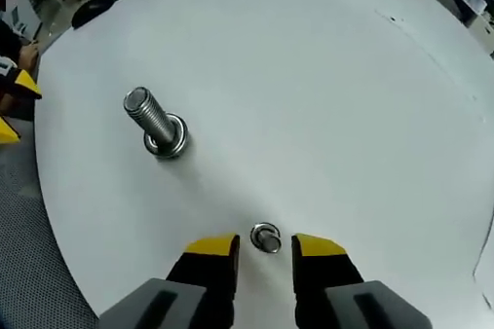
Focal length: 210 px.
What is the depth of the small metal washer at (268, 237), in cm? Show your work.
True size ≈ 2.1 cm
Edges: (250, 237), (280, 237)
Size in the image = 280 − 250 = 30 px
Depth = focal length × true size ÷ size in the image = 210 × 2.1 ÷ 30 = 14.7 cm
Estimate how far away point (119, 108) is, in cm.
18.0
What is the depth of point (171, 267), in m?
0.129
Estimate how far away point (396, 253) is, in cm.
13.4
